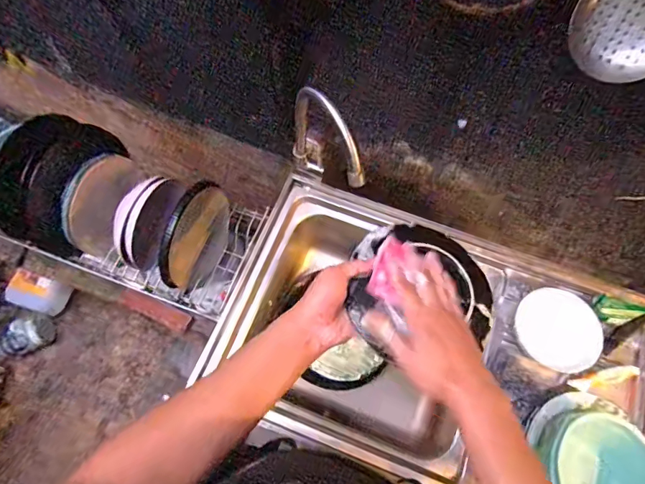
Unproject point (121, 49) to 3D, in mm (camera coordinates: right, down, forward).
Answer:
(-463, -443, 987)

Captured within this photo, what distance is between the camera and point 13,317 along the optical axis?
1414mm

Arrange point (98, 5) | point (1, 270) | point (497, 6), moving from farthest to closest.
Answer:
point (1, 270) → point (98, 5) → point (497, 6)

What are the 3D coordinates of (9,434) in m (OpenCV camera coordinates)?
(-0.974, 0.598, 1.337)

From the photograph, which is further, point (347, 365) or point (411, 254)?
point (347, 365)

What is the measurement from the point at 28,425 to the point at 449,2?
164.5 cm

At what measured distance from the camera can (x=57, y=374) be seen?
144.4 centimetres

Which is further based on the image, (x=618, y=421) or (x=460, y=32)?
(x=460, y=32)

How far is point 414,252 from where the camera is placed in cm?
54.4

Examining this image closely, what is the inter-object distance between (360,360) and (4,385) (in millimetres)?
1222

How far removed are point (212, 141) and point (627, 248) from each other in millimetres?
939

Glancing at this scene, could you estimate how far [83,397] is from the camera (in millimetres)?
1417

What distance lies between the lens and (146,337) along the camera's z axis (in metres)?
1.483

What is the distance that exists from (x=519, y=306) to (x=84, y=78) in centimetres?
111.4

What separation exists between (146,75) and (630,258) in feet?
3.647

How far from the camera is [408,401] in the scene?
35.11 inches

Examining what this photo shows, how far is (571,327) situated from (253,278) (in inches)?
22.87

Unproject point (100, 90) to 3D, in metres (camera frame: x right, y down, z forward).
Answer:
(-0.559, -0.380, 1.079)

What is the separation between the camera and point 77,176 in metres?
0.809

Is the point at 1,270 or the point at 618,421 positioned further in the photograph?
the point at 1,270

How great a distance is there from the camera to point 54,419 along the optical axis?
4.521 feet

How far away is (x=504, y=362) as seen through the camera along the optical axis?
776 millimetres

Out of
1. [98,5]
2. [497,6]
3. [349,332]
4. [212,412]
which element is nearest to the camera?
[212,412]
